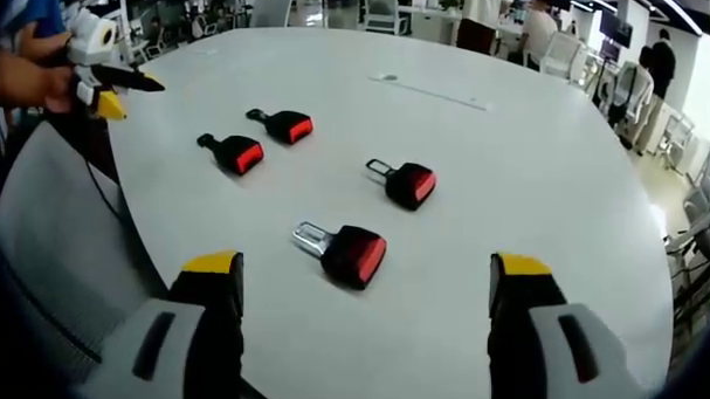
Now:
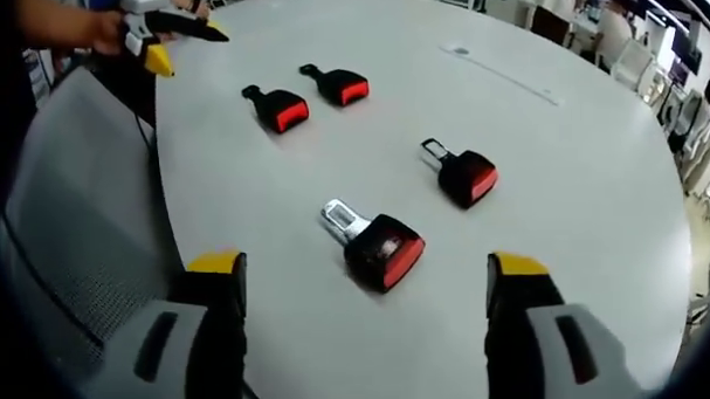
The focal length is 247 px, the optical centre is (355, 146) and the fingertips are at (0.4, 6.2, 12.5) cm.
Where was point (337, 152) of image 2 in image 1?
[294, 183]
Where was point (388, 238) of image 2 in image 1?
[357, 243]
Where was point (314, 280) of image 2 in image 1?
[299, 290]
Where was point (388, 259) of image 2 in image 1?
[360, 261]
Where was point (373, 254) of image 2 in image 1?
[346, 259]
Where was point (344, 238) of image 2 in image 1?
[317, 252]
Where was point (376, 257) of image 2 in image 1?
[349, 261]
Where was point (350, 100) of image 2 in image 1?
[297, 137]
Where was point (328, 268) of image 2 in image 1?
[307, 277]
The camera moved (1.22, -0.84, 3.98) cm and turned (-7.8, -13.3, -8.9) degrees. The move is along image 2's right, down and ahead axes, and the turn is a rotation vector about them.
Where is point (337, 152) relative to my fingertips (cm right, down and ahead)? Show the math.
In image 1: (294, 183)
Lens distortion: too large to triangulate
Depth ≈ 27.3 cm
Right of the camera = (x - centre x) * depth / focal length = (337 - 355) * 27.3 / 247 = -2.0 cm
Down from the camera = (y - centre y) * depth / focal length = (152 - 146) * 27.3 / 247 = 0.7 cm
Offset = (right, down, depth) - fingertips = (-2.0, 0.7, 27.3) - (0.4, 6.2, 12.5) = (-2.4, -5.5, 14.8) cm
Would the fingertips close on that exact spot? no
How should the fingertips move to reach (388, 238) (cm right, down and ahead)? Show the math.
In image 1: (357, 243)
Lens distortion: small
Corrected for the turn = (357, 243) rotated by (7.8, 13.3, 8.9) degrees = (402, 211)
Parallax in y = 211 - 238 = -27 px
Pixels from centre = 211 - 146 = 65 px
Depth = (focal length * move down - pixels from centre * move ahead) / parallax = (247 * (-0.84) - 65 * 3.98) / (-27) = (-207.48 - 258.7) / (-27) = -466.18 / (-27) = 17.3 cm
Right of the camera ≈ 2.5 cm
Down from the camera ≈ 6.8 cm
Offset = (right, down, depth) - fingertips = (2.5, 6.8, 17.3) - (0.4, 6.2, 12.5) = (2.1, 0.6, 4.8) cm
Would the fingertips close on that exact spot? no
